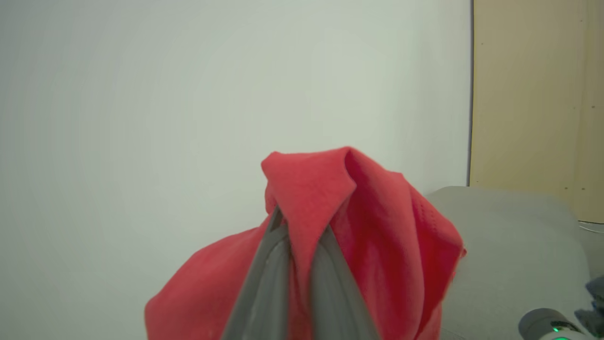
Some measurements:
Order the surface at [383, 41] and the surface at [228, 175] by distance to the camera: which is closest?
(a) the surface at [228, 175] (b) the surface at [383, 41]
a
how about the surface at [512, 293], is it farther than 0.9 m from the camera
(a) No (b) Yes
a
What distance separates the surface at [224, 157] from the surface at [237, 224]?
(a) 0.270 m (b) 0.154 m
b
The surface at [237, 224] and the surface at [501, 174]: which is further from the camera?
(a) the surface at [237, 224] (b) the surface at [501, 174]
b
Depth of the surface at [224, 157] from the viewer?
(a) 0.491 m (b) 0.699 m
a
